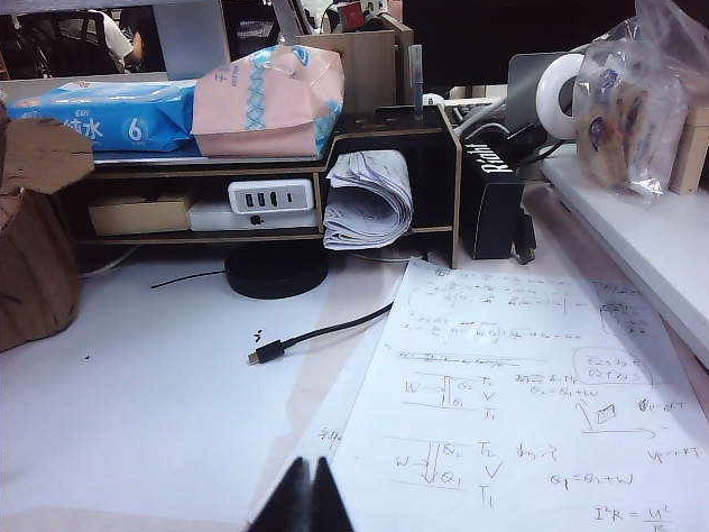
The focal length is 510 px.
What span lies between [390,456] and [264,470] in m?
0.07

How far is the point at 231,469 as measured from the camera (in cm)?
29.8

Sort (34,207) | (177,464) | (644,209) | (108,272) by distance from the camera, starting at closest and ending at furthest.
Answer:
(177,464) → (34,207) → (644,209) → (108,272)

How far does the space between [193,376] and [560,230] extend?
41.4 centimetres

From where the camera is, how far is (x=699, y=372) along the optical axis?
0.35 meters

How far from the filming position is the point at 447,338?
0.40 m

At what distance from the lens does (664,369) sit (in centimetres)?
35.2

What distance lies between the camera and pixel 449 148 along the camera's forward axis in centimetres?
49.7

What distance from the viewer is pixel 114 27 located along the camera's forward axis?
236.9 cm

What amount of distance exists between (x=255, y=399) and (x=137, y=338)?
5.37 inches

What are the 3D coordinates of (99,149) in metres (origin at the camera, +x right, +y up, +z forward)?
(-0.236, 0.108, 0.478)

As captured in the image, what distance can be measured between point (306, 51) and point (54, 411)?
0.39 metres

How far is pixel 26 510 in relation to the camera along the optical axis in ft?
0.92

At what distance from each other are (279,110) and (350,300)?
0.18 metres

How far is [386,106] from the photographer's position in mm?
652

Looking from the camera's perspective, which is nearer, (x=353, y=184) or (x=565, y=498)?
(x=565, y=498)

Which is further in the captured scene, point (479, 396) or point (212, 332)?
point (212, 332)

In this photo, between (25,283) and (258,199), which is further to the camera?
(258,199)

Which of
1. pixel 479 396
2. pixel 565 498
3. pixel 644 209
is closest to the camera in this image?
pixel 565 498

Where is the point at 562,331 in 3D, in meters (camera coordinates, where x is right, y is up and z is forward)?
(0.163, -0.051, 0.398)

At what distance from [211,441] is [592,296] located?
329mm

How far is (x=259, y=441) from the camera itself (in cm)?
31.5

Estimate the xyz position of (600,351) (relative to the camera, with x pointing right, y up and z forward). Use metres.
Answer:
(0.180, -0.063, 0.373)
